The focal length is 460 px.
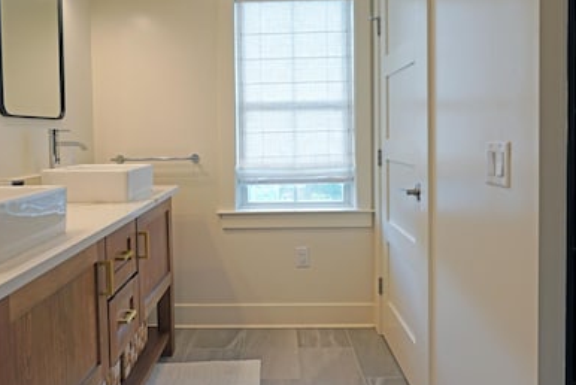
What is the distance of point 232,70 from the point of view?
257 centimetres

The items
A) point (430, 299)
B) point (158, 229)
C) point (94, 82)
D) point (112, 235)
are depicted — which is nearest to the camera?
point (112, 235)

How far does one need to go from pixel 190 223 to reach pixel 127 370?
36.3 inches

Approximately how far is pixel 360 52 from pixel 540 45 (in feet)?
5.32

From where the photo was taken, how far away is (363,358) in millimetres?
2429

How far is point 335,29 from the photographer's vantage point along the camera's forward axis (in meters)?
2.59

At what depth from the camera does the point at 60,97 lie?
219 cm

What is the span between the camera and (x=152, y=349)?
7.58ft

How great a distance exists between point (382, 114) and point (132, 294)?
1.55m

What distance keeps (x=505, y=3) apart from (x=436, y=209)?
31.2 inches

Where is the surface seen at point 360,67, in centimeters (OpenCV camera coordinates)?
(41, -71, 257)

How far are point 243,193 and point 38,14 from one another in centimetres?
142

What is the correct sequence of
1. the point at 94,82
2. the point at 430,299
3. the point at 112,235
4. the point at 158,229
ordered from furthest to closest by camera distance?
the point at 94,82
the point at 158,229
the point at 430,299
the point at 112,235

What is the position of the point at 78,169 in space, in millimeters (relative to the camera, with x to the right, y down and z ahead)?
(-905, -103, 1942)

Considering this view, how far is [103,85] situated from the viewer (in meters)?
2.59

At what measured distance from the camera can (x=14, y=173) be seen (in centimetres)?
181

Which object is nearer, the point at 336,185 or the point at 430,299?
the point at 430,299

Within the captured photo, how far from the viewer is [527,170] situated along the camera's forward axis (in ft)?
3.58

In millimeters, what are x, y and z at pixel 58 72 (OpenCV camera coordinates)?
(-1131, -594, 2172)

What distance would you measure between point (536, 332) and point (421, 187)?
2.68 feet

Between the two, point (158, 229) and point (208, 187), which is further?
point (208, 187)

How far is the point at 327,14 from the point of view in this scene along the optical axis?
2.57 m

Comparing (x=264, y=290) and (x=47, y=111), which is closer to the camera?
(x=47, y=111)
